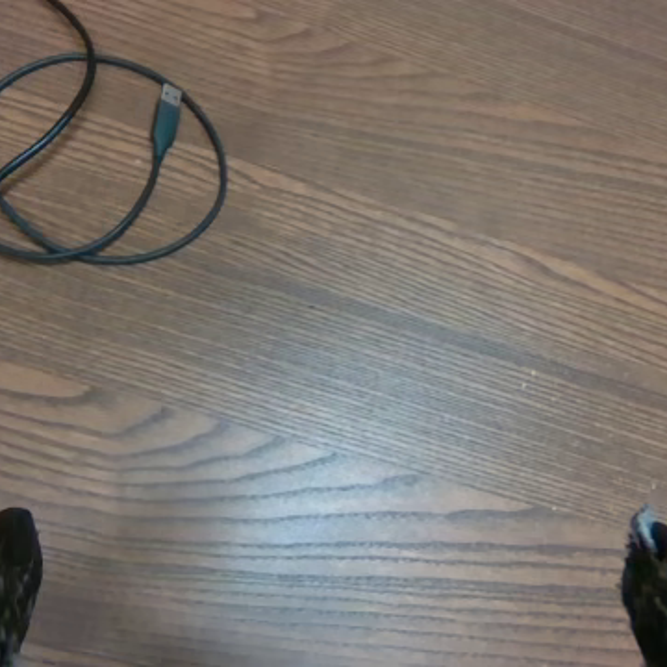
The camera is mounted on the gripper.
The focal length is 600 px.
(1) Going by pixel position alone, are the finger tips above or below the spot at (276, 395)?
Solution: below
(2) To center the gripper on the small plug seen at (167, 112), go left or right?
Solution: left
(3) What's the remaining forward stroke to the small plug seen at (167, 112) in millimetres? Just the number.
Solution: 324
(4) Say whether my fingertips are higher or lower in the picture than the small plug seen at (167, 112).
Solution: lower
